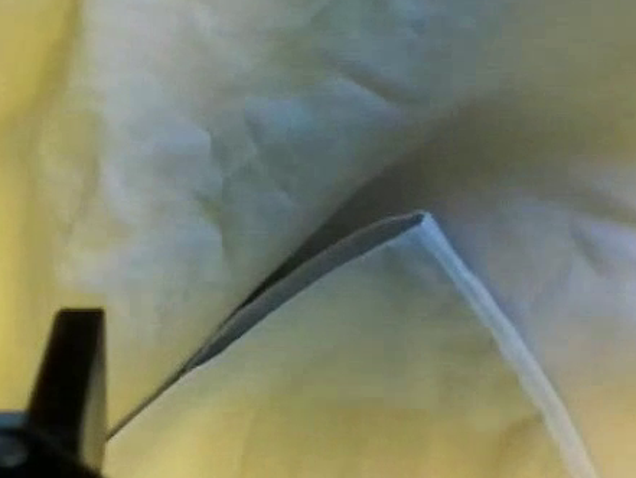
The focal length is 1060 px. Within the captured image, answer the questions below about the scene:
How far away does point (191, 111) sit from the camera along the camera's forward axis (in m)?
0.31

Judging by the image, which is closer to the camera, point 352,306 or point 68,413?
point 68,413

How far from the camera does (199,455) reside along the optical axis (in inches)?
12.83

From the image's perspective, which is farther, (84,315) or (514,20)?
(514,20)

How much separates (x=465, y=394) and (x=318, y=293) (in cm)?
4.8

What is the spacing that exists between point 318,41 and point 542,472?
12.9 centimetres

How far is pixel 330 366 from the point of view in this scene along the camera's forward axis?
300 mm

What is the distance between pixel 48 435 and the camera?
0.391 ft

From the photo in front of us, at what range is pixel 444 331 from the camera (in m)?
0.29

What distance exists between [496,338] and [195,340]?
3.20 inches

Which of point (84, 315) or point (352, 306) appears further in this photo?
point (352, 306)

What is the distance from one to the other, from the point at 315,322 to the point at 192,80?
79 mm

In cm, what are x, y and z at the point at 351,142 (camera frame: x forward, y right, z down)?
(28.0, 0.8, -2.5)

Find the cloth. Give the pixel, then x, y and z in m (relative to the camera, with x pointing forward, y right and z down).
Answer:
(261, 3), at (0.299, -0.016, -0.066)

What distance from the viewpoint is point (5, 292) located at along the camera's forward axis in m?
0.35

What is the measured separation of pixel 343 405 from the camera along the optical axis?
0.30 m

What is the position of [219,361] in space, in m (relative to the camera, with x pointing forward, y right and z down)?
(0.311, -0.029, 0.036)

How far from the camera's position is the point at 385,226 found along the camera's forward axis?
28.4 centimetres
